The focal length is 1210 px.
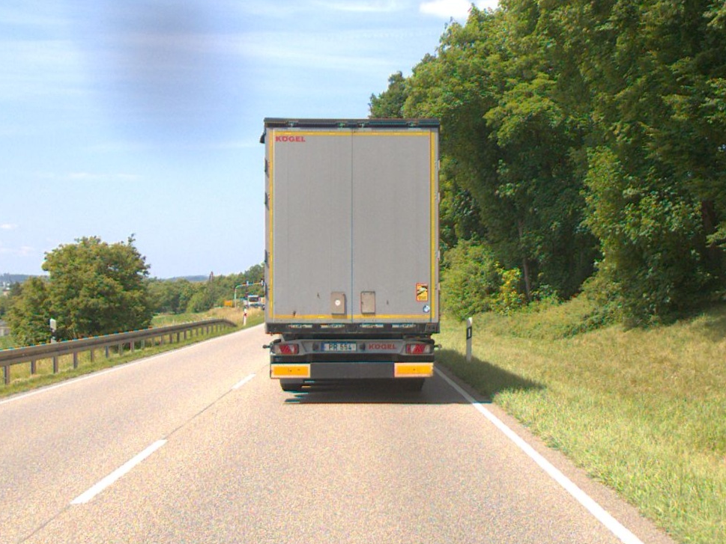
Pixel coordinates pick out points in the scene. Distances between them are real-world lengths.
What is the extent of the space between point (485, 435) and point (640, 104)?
1804 cm

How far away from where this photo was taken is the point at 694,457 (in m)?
11.5

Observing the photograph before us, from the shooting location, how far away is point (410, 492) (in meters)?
9.60

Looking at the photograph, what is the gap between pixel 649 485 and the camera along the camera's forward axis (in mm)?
9330

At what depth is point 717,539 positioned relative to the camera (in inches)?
286

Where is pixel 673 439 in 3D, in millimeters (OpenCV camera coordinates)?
(3432, 1765, 13254)

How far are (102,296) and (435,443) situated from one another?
32.5 meters

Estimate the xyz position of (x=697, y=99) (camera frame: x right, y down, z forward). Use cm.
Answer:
(671, -331, 2421)

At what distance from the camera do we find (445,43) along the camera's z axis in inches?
2031

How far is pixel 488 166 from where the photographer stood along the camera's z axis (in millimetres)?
54275

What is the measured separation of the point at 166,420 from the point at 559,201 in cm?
3594

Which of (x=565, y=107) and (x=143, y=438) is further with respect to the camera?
(x=565, y=107)

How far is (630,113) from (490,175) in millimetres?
23488

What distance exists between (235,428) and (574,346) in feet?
76.0

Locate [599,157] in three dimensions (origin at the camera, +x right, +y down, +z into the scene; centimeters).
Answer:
(694, -322, 3557)

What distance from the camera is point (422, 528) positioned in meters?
8.05

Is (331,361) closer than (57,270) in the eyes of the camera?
Yes

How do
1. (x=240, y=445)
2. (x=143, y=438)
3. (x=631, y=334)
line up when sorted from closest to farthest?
(x=240, y=445) → (x=143, y=438) → (x=631, y=334)

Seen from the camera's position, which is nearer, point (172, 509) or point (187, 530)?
point (187, 530)

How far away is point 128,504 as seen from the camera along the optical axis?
8975 mm

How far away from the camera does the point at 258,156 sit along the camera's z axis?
17026 millimetres

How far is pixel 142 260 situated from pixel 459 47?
55.7ft

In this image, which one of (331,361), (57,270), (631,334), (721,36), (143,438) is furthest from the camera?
(57,270)
